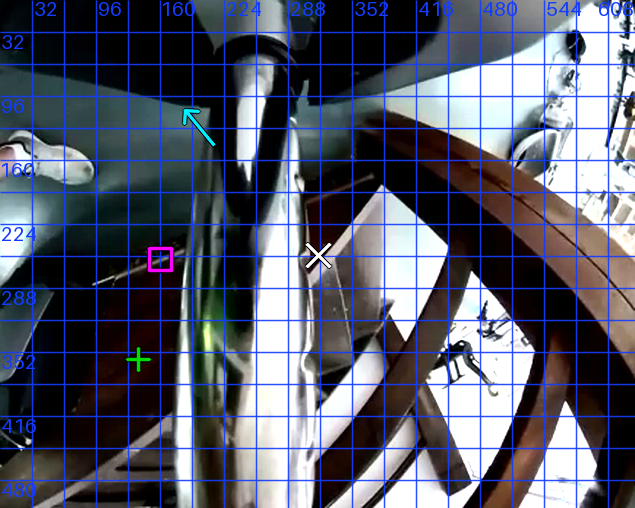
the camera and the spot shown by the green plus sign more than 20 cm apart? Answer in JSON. {"result": true}
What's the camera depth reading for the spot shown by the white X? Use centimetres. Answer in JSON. {"result_cm": 54}
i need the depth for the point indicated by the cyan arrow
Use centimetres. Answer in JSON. {"result_cm": 43}
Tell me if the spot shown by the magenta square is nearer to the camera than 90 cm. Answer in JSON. {"result": true}
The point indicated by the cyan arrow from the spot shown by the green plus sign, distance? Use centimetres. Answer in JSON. {"result_cm": 66}
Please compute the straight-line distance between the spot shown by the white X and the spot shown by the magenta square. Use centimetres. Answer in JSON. {"result_cm": 52}
